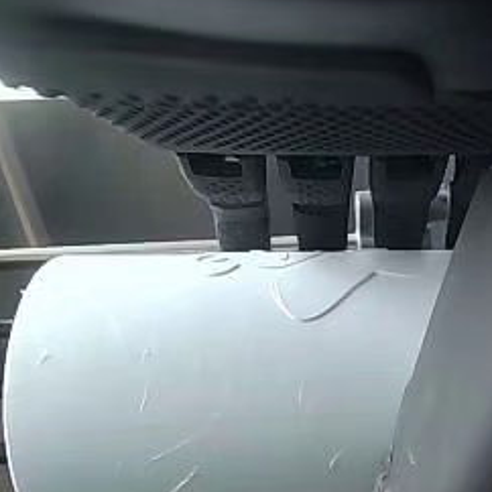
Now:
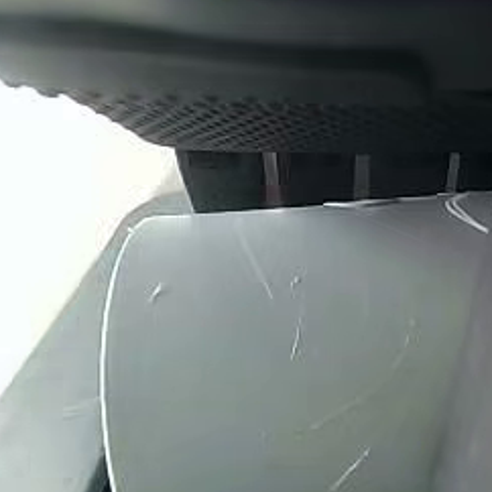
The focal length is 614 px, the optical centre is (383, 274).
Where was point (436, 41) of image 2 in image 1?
on the gripper
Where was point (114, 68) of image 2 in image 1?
on the gripper
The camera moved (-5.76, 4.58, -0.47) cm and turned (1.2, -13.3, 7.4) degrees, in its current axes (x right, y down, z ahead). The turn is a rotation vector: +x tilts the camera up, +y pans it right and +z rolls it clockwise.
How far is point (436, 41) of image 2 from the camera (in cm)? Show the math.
In image 1: it moves with the camera, so can't triangulate
Estimated depth ≈ 5.4 cm
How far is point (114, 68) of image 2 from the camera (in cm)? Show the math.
In image 1: it moves with the camera, so can't triangulate
Estimated depth ≈ 5.8 cm
